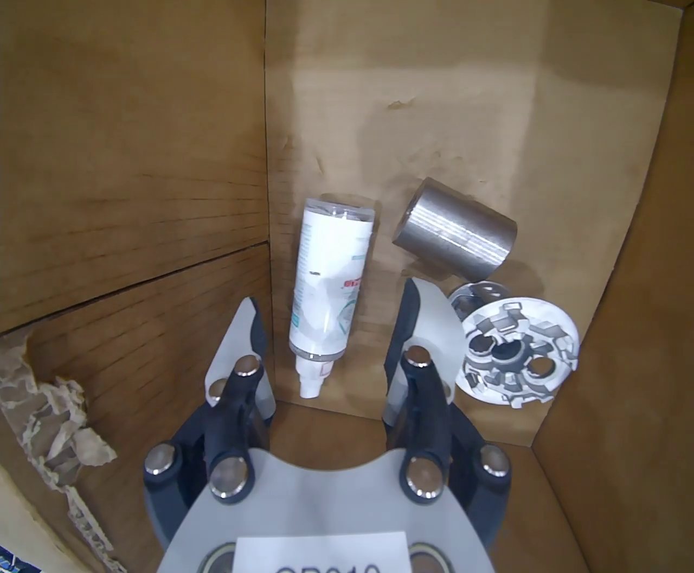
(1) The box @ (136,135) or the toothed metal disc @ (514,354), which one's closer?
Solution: The box.
